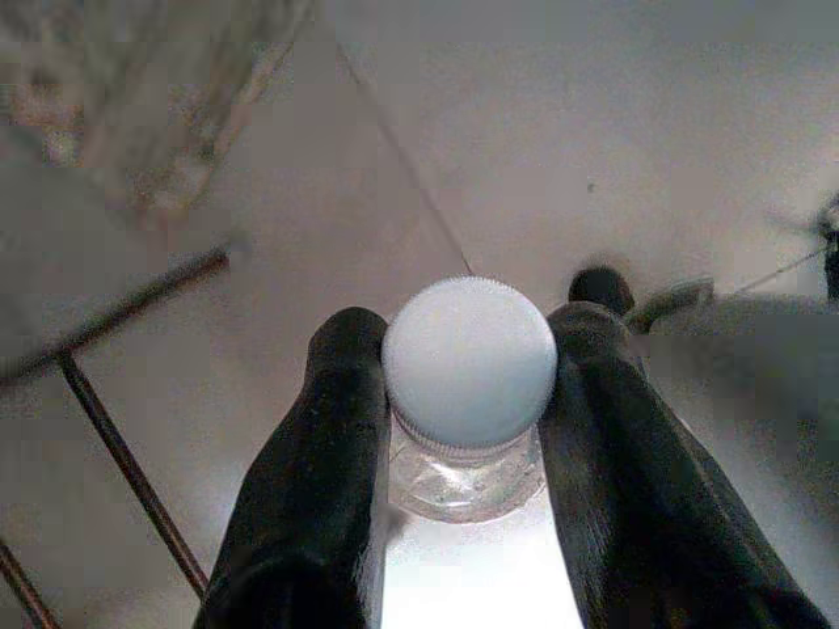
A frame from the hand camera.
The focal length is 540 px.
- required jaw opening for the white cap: 1.1 inches
